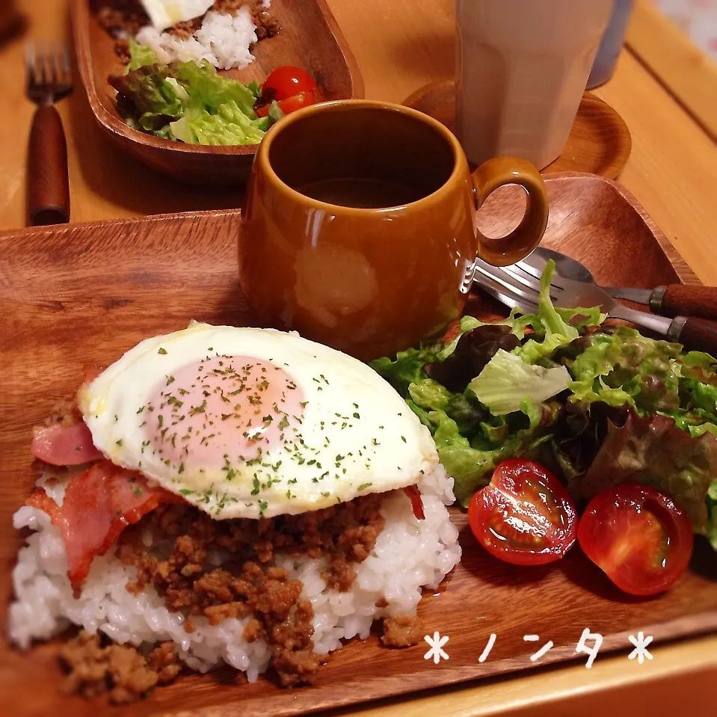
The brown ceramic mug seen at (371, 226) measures 124mm across.
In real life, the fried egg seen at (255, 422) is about 131mm long.
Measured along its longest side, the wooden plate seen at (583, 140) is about 129mm.
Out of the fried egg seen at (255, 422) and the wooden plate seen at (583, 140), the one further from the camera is the wooden plate.
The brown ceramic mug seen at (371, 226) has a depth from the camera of 412mm.
